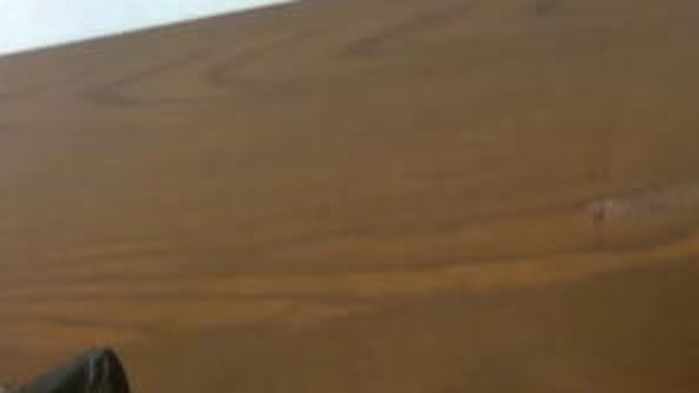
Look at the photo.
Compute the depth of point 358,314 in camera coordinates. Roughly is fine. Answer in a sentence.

From the lens, point 358,314 is about 35 centimeters away.

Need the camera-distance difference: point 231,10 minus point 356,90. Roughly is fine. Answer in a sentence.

Relative to the camera, point 231,10 is deeper than point 356,90 by 16 centimeters.

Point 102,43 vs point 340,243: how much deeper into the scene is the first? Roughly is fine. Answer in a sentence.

Subtracting the depth of point 340,243 from that of point 102,43 gives 29 centimeters.

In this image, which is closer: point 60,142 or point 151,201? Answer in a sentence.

Between point 60,142 and point 151,201, the one closer to the camera is point 151,201.

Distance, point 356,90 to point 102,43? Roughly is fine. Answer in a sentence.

A straight line from point 356,90 to point 102,43 would be 28 centimeters long.

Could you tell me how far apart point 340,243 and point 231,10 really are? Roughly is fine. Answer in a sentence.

From point 340,243 to point 231,10 it is 33 centimeters.

